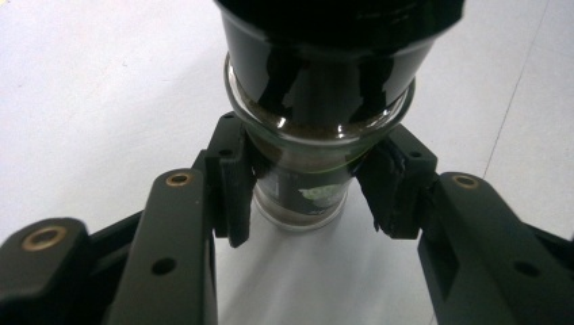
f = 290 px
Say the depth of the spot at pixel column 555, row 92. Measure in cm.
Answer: 15.9 cm
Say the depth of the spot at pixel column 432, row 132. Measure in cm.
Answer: 14.7 cm
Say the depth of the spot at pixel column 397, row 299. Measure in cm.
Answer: 11.3 cm
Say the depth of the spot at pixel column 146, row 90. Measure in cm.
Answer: 15.5 cm
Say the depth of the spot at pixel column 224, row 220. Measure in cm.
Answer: 7.4 cm
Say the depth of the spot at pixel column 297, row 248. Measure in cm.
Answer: 12.1 cm
